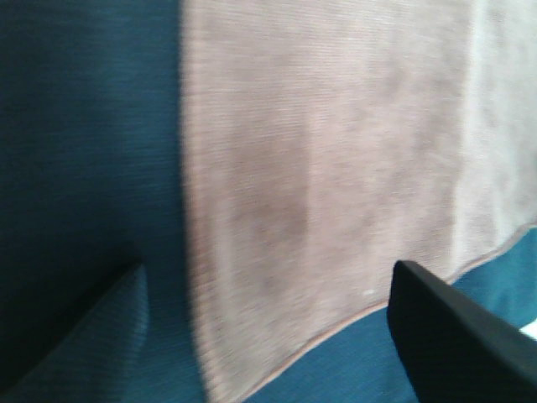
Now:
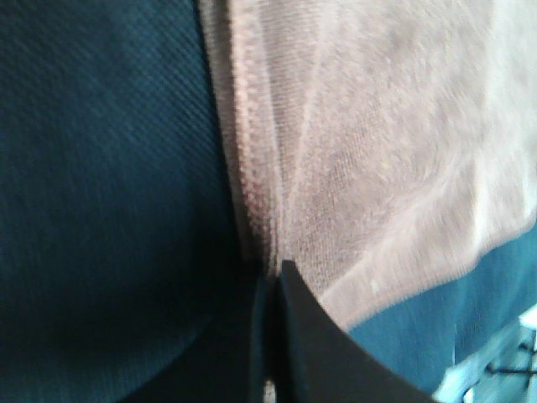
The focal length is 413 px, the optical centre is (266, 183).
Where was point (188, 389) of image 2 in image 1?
on the gripper
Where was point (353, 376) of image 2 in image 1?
on the gripper
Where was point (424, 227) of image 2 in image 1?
[410, 245]
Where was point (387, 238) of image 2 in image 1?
[380, 250]
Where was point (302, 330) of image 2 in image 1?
on the gripper
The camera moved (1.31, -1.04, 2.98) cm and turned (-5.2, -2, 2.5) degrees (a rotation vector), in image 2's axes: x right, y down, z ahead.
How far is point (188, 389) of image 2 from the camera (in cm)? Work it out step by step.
Same point in image 1: it moves with the camera, so can't triangulate
Depth ≈ 6.1 cm
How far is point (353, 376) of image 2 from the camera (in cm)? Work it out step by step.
Same point in image 1: it moves with the camera, so can't triangulate
Depth ≈ 6.5 cm
